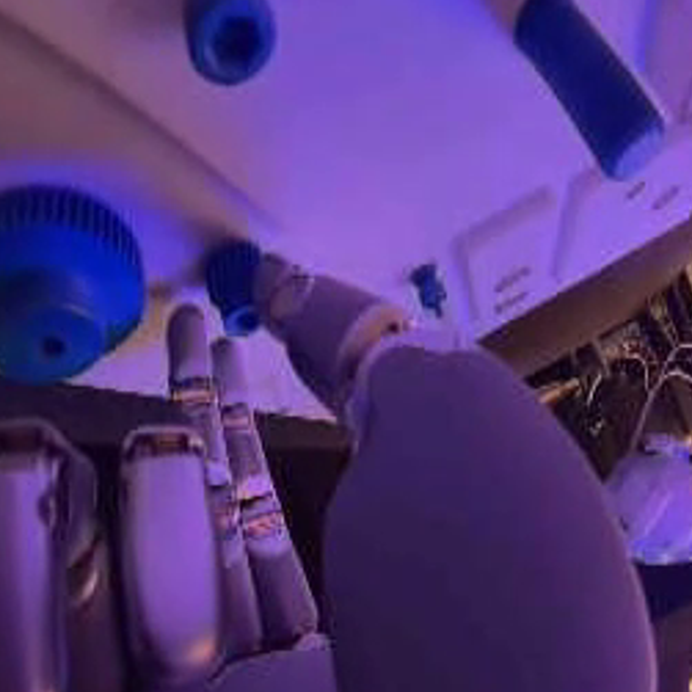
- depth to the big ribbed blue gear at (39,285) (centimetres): 8
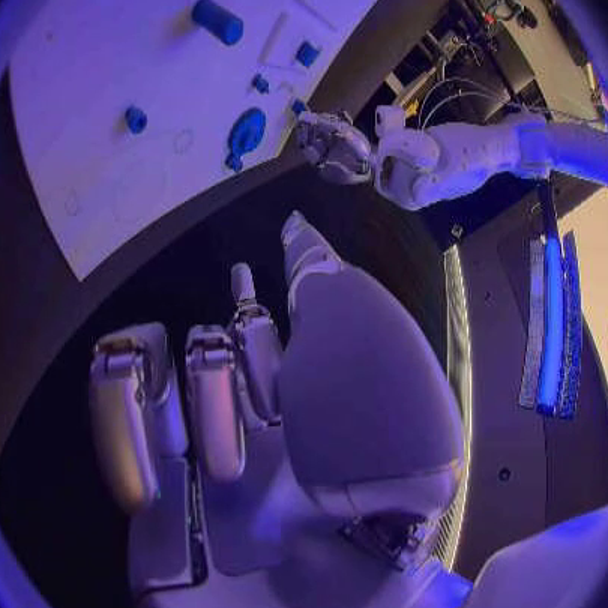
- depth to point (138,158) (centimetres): 13
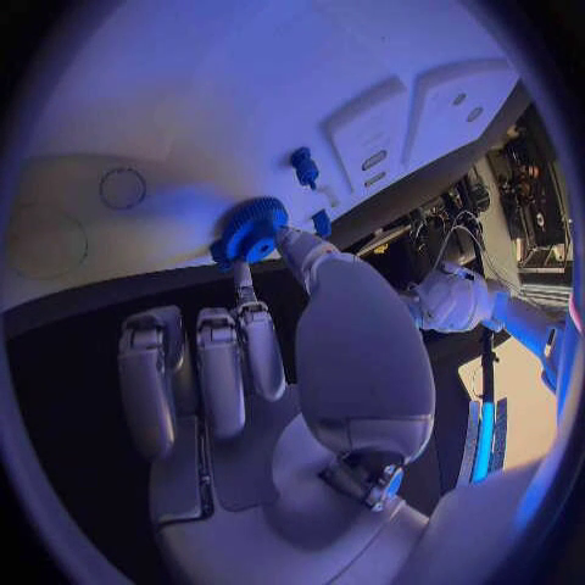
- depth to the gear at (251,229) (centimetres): 13
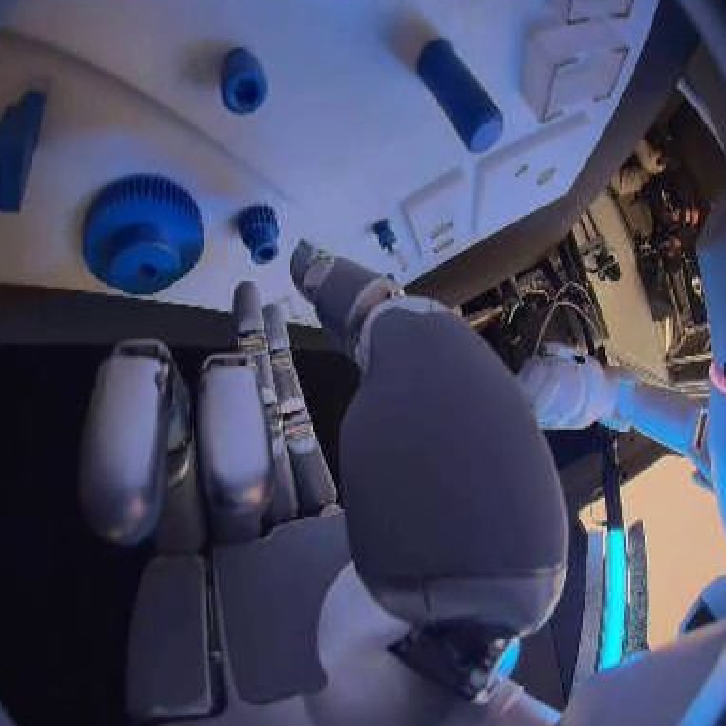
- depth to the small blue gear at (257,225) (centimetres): 12
